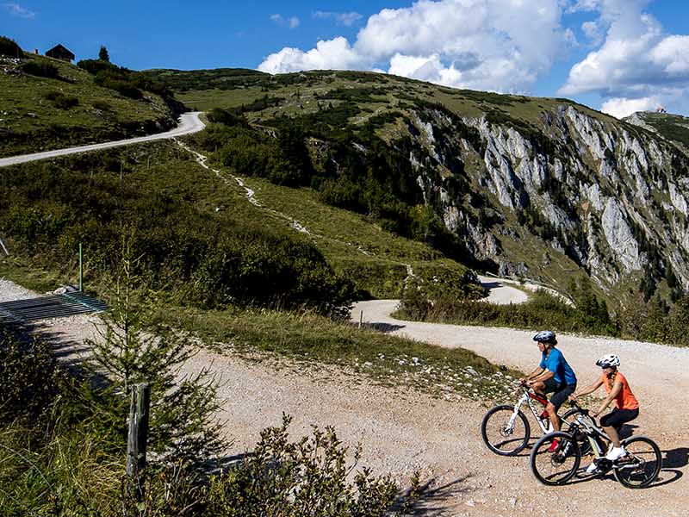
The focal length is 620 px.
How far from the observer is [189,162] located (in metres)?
46.3

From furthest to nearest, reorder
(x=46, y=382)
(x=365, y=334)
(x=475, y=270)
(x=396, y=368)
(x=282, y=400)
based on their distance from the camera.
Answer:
(x=475, y=270) > (x=365, y=334) > (x=396, y=368) > (x=282, y=400) > (x=46, y=382)

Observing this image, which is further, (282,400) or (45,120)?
(45,120)

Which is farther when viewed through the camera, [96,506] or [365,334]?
[365,334]

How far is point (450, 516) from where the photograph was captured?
7.54 metres

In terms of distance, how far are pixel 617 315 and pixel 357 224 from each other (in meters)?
19.0

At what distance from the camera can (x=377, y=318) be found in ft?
84.5

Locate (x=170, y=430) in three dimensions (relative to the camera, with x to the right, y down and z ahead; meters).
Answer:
(-1.59, 1.59, 5.89)

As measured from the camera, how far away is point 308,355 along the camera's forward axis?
14115 mm

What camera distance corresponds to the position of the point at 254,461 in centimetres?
565

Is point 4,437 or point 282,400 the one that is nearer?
point 4,437

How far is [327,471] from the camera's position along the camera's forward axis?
17.9 feet

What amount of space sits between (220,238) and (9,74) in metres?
39.9

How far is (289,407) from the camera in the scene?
1097cm

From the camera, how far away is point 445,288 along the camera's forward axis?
34.7 meters

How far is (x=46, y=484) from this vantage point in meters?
5.61

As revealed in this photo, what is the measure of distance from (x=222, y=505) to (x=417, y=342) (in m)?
12.8

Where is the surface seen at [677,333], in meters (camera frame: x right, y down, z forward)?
(14.13, 3.20, 24.96)

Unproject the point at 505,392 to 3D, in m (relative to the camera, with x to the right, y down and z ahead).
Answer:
(3.53, 2.92, 13.18)

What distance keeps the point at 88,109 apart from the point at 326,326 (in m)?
41.3

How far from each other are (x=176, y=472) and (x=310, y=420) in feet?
17.9

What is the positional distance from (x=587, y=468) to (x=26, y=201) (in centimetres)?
2456

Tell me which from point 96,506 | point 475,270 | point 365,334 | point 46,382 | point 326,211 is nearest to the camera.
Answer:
point 96,506
